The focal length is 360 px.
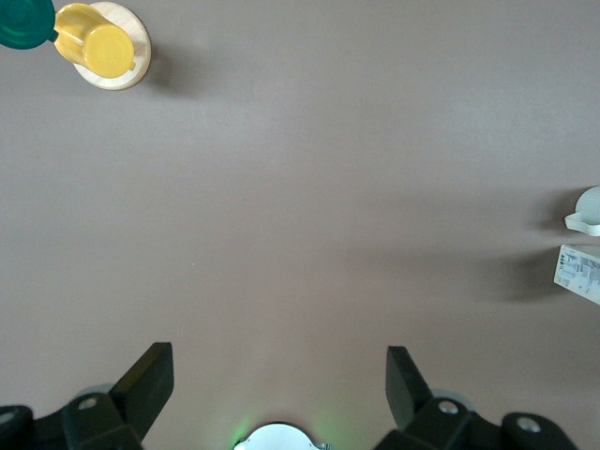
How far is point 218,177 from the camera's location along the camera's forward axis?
0.633m

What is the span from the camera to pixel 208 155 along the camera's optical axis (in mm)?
625

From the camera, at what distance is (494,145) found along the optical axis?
60.6 centimetres

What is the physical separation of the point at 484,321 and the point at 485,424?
25.47 inches

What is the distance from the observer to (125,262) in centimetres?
67.4

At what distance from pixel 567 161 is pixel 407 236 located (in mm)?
293

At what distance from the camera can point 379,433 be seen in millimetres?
738

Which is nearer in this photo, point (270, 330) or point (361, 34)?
point (361, 34)

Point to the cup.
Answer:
(587, 212)

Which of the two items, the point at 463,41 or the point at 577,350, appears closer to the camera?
the point at 463,41

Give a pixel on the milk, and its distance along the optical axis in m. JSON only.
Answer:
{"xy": [577, 273], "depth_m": 0.592}

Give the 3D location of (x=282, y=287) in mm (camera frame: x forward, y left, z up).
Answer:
(674, 38, -108)

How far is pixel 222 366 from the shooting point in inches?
28.16

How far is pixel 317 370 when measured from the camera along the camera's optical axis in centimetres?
71.1

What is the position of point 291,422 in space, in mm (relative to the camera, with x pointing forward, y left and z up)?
(740, 24, -396)

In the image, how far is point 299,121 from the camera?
60.8 cm

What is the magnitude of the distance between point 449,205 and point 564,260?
21.9 cm

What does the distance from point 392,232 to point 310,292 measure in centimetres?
18.4

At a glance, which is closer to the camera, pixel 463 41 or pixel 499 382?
pixel 463 41
